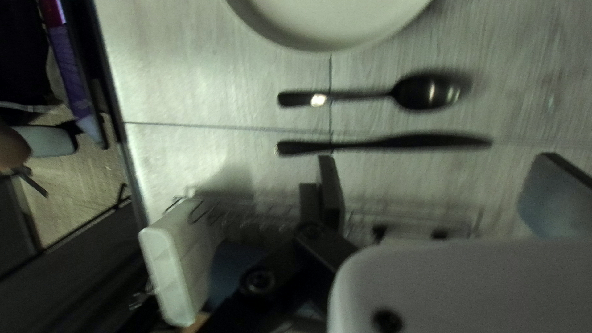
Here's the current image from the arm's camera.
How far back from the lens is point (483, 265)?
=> 7.7 cm
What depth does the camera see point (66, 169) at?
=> 182.9 cm
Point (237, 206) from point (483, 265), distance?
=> 40.5 cm
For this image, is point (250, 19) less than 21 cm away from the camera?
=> No
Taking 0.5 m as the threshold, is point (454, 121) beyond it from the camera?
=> No
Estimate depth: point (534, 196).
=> 14.1 cm
